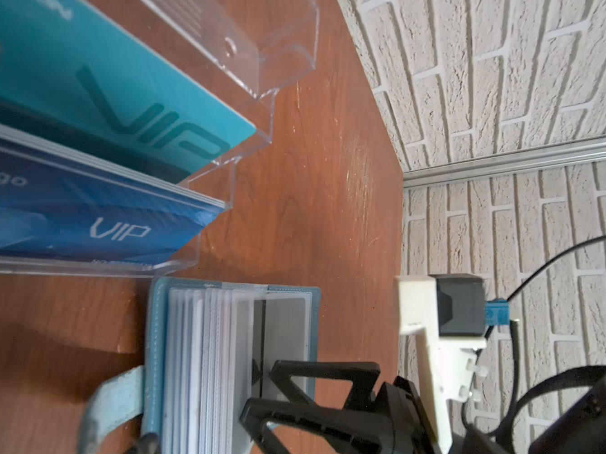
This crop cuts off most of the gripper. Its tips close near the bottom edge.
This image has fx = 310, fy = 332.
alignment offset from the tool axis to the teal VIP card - left: 0.07 m, up: 0.10 m
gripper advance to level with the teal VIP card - 0.03 m
